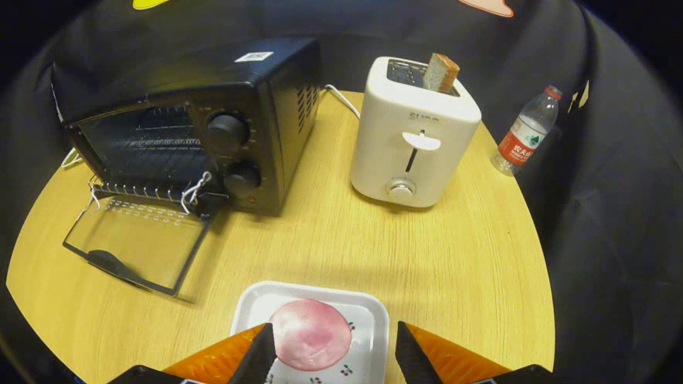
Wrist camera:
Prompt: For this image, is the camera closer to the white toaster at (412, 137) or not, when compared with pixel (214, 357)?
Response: No.

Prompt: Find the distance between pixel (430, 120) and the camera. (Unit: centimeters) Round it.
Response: 23

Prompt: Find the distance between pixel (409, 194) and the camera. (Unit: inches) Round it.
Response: 12

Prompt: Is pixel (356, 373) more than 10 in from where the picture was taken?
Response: No.

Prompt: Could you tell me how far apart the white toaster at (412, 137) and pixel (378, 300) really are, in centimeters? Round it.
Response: 19

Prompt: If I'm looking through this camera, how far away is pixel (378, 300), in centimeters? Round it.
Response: 22

